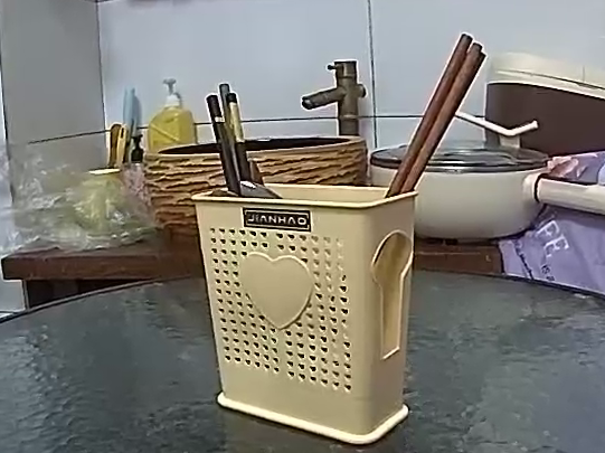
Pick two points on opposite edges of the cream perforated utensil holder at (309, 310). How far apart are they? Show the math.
Real size: about 13.8 cm
Edge pixels: (209, 308), (407, 319)
Size in pixels = sqrt((407 - 209)^2 + (319 - 308)^2) = 198 px
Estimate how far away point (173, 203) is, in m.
1.093
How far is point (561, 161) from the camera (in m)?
1.025
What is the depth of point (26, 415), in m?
0.512
